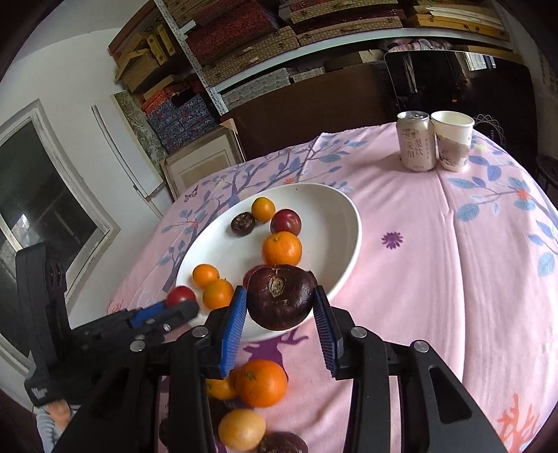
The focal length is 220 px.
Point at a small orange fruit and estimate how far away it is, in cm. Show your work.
Location: (262, 206)
Endpoints: (254, 218), (271, 201)
Size in the image = sqrt((271 - 254)**2 + (218 - 201)**2) = 24 px
Actual size ~ 3.7 cm
Distance = focal length * actual size / size in the image = 220 * 3.7 / 24 = 33.9 cm
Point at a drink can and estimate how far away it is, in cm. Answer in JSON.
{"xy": [415, 129], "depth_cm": 23.9}
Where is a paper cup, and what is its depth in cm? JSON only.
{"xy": [452, 158], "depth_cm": 23.2}
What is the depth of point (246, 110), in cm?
101.3
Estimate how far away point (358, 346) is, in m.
0.068
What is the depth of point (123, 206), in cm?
110.6
